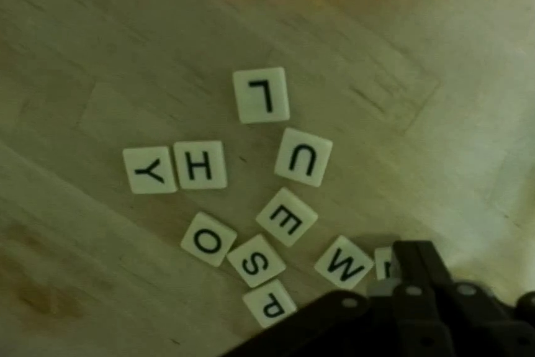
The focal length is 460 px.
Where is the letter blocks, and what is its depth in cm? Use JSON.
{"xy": [286, 218], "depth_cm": 18.2}
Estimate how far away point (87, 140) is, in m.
0.183
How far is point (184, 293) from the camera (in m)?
0.206
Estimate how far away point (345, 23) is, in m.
0.157
